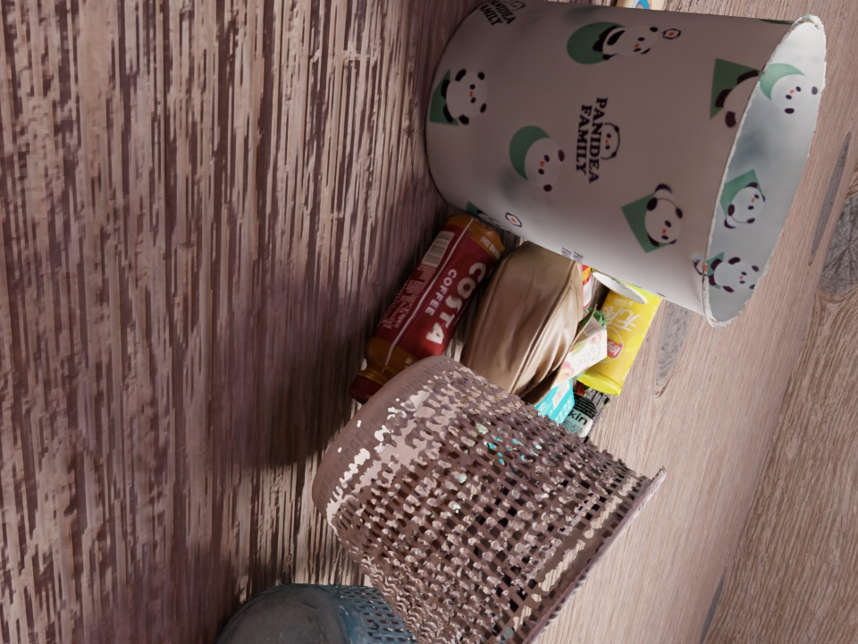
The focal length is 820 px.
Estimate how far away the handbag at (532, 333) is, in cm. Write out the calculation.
Edges: (560, 255), (494, 384)
Actual span ≈ 13.2 cm
Span in pixels = √((560 - 494)² + (384 - 255)²) = 145 px
Depth = focal length × actual span / span in pixels = 820 × 13.2 / 145 = 74.6 cm
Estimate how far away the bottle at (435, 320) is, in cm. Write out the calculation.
Edges: (479, 219), (359, 403)
Actual span ≈ 18.0 cm
Span in pixels = √((479 - 359)² + (403 - 219)²) = 220 px
Depth = focal length × actual span / span in pixels = 820 × 18.0 / 220 = 67.1 cm
